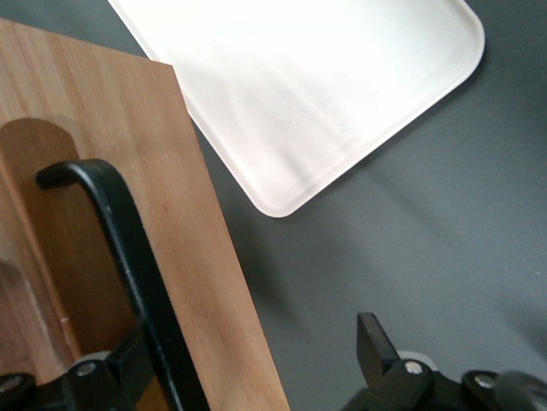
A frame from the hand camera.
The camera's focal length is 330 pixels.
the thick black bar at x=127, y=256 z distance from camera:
11.5 centimetres
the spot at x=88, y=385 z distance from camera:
8.8 centimetres
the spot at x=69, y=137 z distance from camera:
14.8 centimetres
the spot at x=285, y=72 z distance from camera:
34.5 centimetres
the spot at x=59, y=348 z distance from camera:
12.1 centimetres
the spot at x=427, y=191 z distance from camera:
31.4 centimetres
